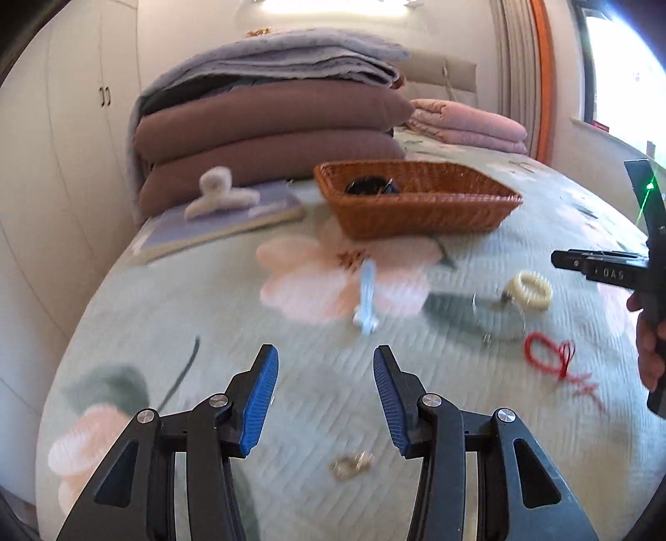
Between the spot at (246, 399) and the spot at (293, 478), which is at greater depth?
spot at (293, 478)
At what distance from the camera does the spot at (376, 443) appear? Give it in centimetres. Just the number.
13.5
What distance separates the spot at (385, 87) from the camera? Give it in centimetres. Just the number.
46.6
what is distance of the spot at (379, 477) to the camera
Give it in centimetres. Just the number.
11.7
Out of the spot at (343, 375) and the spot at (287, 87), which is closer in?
spot at (343, 375)
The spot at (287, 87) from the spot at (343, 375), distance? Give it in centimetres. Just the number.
55.2
